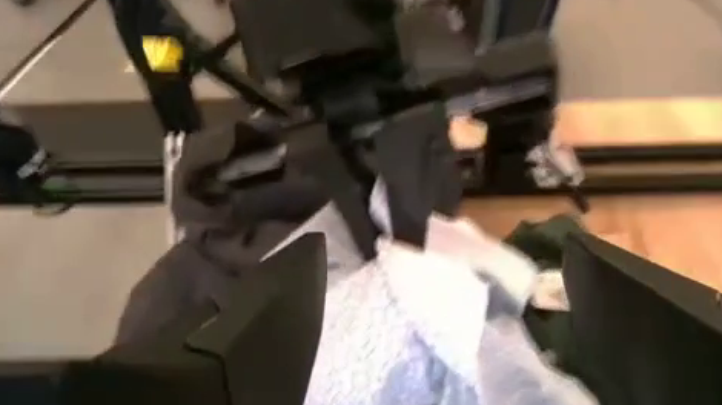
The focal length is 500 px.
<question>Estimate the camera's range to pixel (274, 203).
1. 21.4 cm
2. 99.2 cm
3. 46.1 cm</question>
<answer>3</answer>
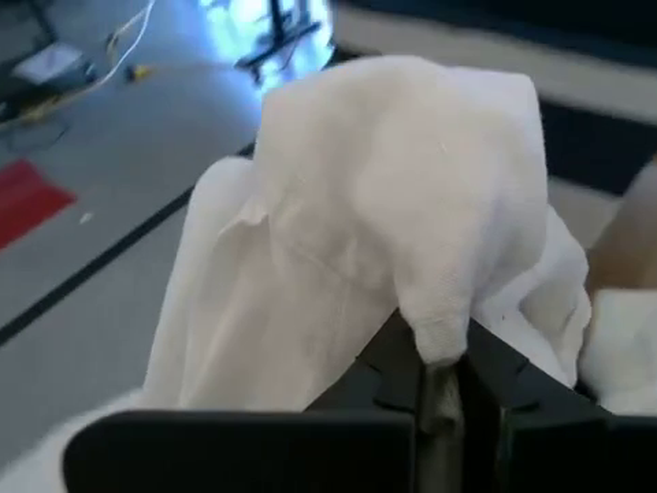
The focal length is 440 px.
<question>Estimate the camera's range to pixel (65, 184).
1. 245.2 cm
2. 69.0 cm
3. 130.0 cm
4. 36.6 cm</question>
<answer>1</answer>
